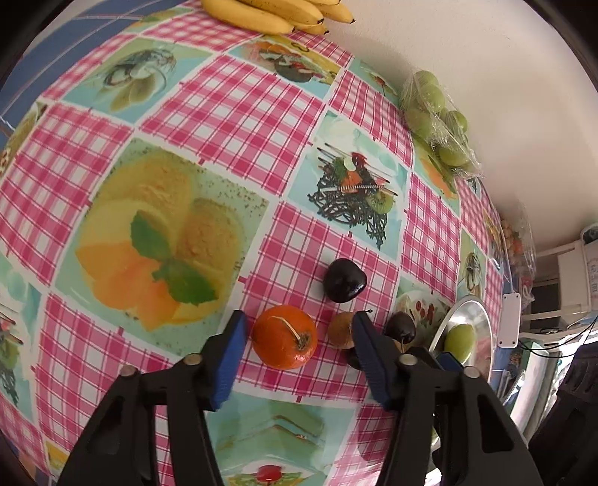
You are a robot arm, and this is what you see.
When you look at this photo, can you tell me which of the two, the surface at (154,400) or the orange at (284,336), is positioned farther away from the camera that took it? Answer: Seen from the camera, of the surface at (154,400) and the orange at (284,336) the further one is the orange at (284,336).
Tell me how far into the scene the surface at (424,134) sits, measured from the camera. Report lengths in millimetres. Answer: From the lens, the surface at (424,134) is about 249 millimetres away.
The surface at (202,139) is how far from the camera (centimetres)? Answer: The surface at (202,139) lies at roughly 13.9 centimetres from the camera.
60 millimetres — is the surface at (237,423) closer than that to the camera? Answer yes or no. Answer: No.
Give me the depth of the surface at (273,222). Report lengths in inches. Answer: The distance between the lens and the surface at (273,222) is 6.0 inches.
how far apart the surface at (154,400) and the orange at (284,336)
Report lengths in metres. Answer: The Euclidean distance from the surface at (154,400) to the orange at (284,336) measures 0.070 metres.
